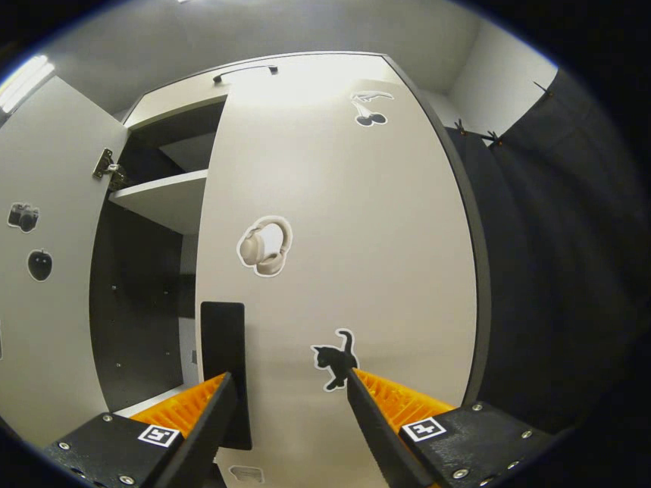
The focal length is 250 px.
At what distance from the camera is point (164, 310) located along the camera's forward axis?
0.445 metres

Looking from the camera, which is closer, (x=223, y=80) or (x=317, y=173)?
(x=317, y=173)

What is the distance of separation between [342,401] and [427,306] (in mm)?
119

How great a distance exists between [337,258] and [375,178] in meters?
0.098

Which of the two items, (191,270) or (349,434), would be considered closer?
(349,434)

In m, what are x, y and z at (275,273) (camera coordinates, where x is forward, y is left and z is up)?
(0.200, 0.042, -0.029)

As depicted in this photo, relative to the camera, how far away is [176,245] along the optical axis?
520 mm

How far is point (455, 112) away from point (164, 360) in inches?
87.74

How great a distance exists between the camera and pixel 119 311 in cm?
30.1

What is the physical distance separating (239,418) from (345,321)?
0.130m

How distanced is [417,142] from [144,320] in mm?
581

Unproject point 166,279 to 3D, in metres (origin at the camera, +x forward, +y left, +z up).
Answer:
(0.470, 0.368, -0.092)

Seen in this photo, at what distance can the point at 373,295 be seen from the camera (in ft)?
0.647

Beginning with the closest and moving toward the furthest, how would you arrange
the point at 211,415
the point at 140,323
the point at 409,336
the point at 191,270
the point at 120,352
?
1. the point at 211,415
2. the point at 409,336
3. the point at 120,352
4. the point at 140,323
5. the point at 191,270

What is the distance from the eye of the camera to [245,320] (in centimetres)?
18.8

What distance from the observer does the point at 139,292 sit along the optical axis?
36.9cm

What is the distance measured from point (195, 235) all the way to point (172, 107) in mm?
366

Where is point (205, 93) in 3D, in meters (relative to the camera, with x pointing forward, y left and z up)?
(0.306, 0.192, 0.308)

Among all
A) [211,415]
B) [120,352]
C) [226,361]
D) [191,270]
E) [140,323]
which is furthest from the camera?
[191,270]

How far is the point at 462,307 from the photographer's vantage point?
0.193 meters

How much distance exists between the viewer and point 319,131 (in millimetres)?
246

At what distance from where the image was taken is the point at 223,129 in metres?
0.250

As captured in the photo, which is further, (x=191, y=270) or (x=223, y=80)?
(x=191, y=270)
